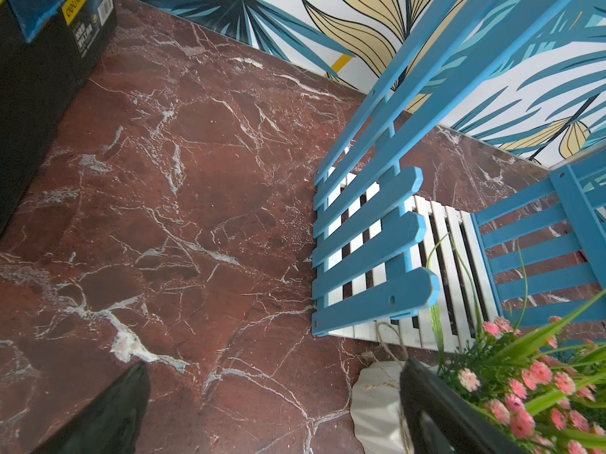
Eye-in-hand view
The gap from the gripper tips to the white pot at (x=376, y=400) is around 19.3 centimetres.
